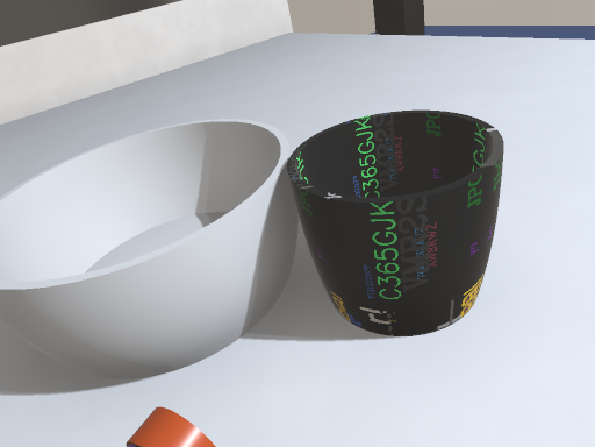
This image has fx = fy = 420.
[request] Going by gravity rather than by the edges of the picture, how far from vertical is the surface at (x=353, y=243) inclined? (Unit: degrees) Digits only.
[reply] 2
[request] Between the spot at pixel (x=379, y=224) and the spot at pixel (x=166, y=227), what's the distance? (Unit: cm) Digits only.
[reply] 20.8
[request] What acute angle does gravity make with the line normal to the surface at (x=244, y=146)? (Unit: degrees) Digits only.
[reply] 87
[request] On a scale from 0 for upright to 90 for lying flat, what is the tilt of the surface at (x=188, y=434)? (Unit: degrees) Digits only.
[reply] 55
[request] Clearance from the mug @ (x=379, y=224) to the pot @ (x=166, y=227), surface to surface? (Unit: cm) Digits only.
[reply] 0.4
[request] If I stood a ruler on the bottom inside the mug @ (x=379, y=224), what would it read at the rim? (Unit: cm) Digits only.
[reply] 7.3
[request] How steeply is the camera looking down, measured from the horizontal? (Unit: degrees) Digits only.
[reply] 32
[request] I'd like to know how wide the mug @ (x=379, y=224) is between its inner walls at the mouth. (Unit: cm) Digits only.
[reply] 8.5
